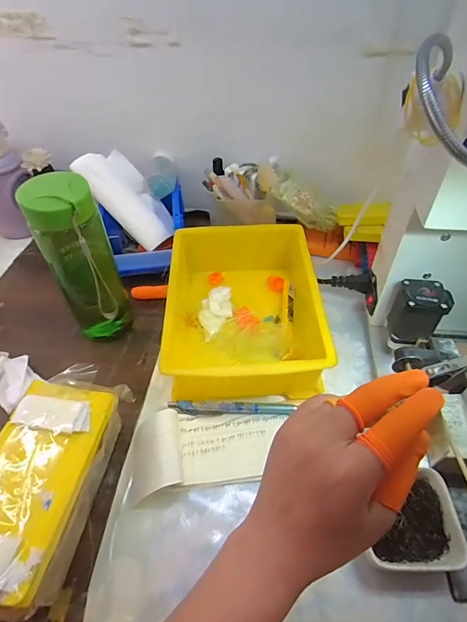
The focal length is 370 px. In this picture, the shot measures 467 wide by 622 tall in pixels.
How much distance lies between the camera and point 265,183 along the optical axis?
0.48 meters

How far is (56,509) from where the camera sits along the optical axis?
0.28 meters

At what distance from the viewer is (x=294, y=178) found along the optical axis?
561 mm

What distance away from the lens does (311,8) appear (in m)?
0.50

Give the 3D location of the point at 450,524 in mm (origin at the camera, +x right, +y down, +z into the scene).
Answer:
(185, 182, 310)

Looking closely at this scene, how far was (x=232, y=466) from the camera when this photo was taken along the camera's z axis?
1.202 feet

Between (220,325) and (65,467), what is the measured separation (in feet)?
0.79

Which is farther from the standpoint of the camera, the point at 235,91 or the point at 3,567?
the point at 235,91

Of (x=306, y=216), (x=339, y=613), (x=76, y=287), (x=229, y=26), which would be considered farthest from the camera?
(x=229, y=26)

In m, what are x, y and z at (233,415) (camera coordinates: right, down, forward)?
(0.000, 0.114, 0.404)

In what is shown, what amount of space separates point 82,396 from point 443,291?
359 mm

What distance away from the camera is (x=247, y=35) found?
0.58 metres

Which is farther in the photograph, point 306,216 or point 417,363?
point 306,216

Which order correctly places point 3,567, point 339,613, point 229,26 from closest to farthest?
point 3,567 < point 339,613 < point 229,26

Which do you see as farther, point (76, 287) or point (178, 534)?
point (76, 287)

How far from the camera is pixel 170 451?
0.36 m

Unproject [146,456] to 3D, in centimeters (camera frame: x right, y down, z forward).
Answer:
(-8.4, 14.2, 36.5)

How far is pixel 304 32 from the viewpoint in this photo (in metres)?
0.51

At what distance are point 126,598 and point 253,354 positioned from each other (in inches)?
10.05

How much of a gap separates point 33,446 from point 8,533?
6.2cm

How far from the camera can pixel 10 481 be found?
0.930ft

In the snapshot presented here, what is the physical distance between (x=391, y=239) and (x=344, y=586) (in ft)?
1.09

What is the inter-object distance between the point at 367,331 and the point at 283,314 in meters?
0.11
